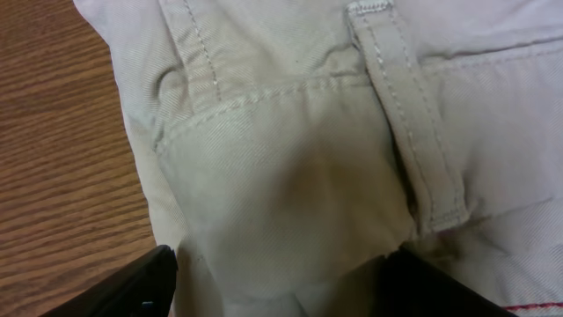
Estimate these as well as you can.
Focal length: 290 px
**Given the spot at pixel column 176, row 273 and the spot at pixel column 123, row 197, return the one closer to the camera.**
The spot at pixel column 176, row 273.

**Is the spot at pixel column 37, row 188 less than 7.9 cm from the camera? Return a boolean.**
False

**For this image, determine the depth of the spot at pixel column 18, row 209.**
About 14.0 cm.

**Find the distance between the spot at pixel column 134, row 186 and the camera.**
About 13.0 cm.

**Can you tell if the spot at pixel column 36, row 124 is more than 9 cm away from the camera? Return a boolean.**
True

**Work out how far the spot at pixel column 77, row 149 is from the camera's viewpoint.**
About 14.0 cm.

